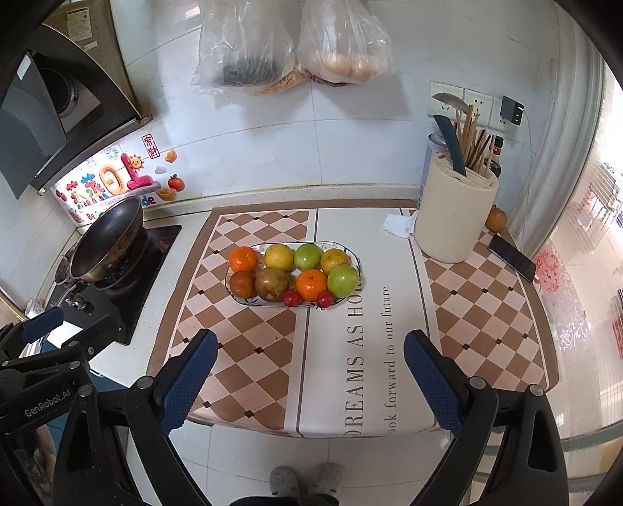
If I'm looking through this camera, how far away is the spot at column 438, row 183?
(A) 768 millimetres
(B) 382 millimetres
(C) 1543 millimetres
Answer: B
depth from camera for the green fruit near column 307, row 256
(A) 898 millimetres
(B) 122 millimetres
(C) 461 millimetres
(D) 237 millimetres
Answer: C
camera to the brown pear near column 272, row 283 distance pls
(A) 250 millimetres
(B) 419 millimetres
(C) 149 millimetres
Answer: B
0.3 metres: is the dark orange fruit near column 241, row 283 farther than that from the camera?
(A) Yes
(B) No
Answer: A
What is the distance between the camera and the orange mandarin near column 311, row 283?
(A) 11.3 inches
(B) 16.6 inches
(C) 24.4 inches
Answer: B
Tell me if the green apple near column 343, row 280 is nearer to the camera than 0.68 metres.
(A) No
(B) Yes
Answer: B
